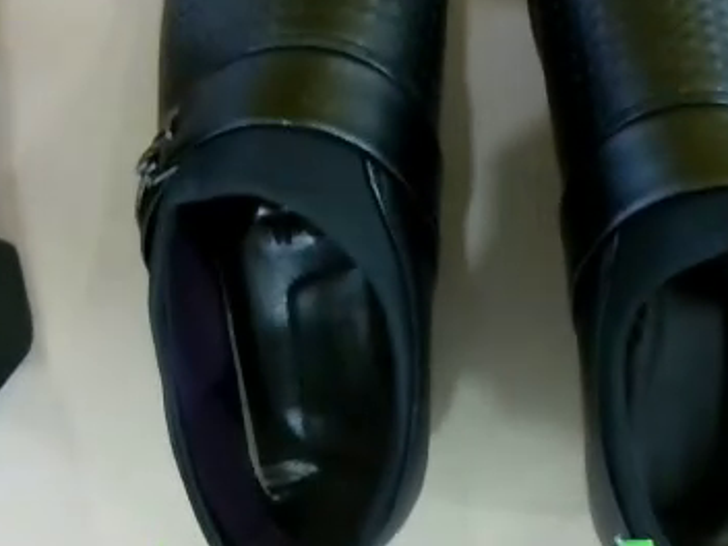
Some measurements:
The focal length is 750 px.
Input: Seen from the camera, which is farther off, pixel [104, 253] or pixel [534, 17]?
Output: Pixel [104, 253] is deeper.
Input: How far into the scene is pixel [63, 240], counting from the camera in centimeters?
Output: It's about 27.0 cm away.
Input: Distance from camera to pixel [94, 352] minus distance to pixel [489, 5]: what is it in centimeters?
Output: The gap is 4.7 cm.
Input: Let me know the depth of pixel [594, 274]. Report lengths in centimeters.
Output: 16.9 cm, roughly.
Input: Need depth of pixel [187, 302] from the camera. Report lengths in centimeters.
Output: Close to 18.2 cm.
